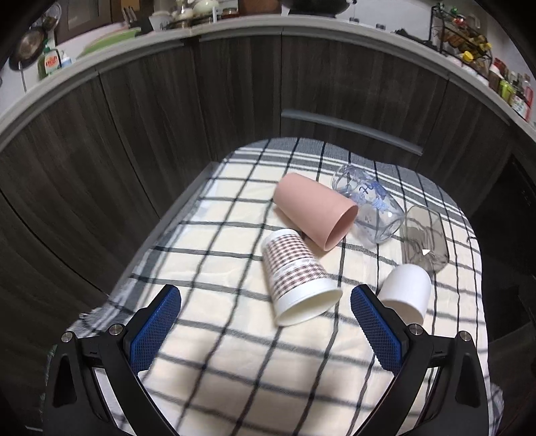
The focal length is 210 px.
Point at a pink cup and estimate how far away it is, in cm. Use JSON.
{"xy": [317, 210], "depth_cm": 23.9}
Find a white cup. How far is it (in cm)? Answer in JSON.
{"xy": [407, 290], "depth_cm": 16.9}
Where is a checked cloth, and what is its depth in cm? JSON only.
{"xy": [235, 352], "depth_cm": 19.2}
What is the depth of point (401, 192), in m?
0.348
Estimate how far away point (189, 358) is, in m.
0.184
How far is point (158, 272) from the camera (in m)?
0.251
